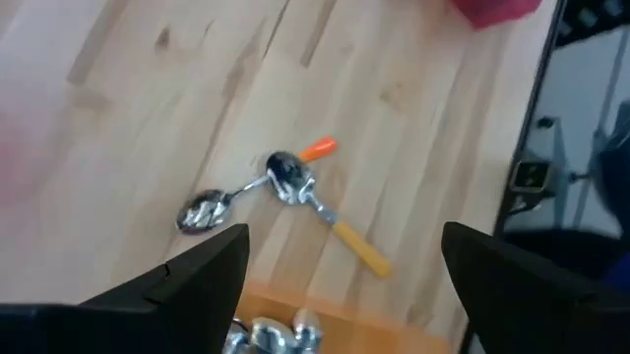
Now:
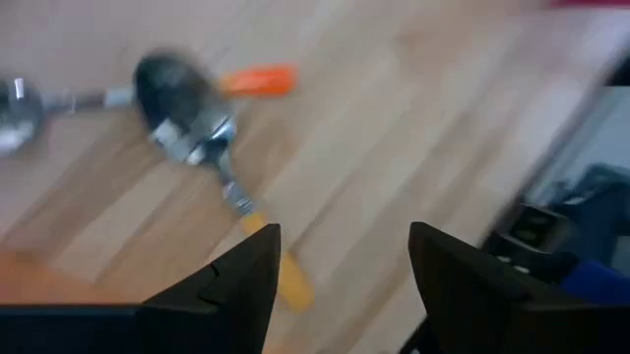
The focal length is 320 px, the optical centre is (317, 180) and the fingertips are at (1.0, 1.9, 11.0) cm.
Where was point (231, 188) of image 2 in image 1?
[321, 211]
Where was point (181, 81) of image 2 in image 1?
[294, 161]
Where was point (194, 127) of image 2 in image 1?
[298, 183]
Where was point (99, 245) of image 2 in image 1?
[266, 263]
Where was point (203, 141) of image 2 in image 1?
[303, 189]
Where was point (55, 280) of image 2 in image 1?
[251, 286]
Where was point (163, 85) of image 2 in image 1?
[289, 166]
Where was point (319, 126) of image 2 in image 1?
[356, 161]
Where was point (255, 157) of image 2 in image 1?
[328, 190]
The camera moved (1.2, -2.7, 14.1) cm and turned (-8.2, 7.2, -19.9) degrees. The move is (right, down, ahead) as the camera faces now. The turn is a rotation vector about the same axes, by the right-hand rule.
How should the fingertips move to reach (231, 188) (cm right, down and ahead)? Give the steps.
Same point in image 1: (321, 211)
Lens distortion: small
Without the rotation = (321, 211) rotated by (8.2, -7.2, 19.9) degrees = (278, 159)
Parallax in x = 278 - 231 = 47 px
Pixels from centre = 278 - 317 = -39 px
Depth = (focal length × move right - pixels from centre × move ahead) / parallax = (320 × 1.2 - (-39) × 14.1) / 47 = (384 - (-549.9)) / 47 = 933.9 / 47 = 19.9 cm
Right of the camera = (x - centre x) × depth / focal length = (231 - 317) × 19.9 / 320 = -5.3 cm
Down from the camera = (y - centre y) × depth / focal length = (188 - 180) × 19.9 / 320 = 0.5 cm
From the fingertips = (right, down, depth) - fingertips = (-5.3, 0.5, 19.9) - (1.0, 1.9, 11.0) = (-6.3, -1.4, 8.9) cm
Is that point where the fingertips would close? no
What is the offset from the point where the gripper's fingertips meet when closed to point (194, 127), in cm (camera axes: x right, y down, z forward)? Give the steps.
Same point in image 1: (298, 183)
Lens distortion: small
Without the rotation = (298, 183) rotated by (8.2, -7.2, 19.9) degrees = (266, 124)
Parallax in x = 266 - 194 = 72 px
Pixels from centre = 266 - 317 = -51 px
Depth = (focal length × move right - pixels from centre × move ahead) / parallax = (320 × 1.2 - (-51) × 14.1) / 72 = (384 - (-719.1)) / 72 = 1103.1 / 72 = 15.3 cm
Right of the camera = (x - centre x) × depth / focal length = (194 - 317) × 15.3 / 320 = -5.9 cm
Down from the camera = (y - centre y) × depth / focal length = (127 - 180) × 15.3 / 320 = -2.5 cm
From the fingertips = (right, down, depth) - fingertips = (-5.9, -2.5, 15.3) - (1.0, 1.9, 11.0) = (-6.9, -4.4, 4.3) cm
Is that point where the fingertips would close? no
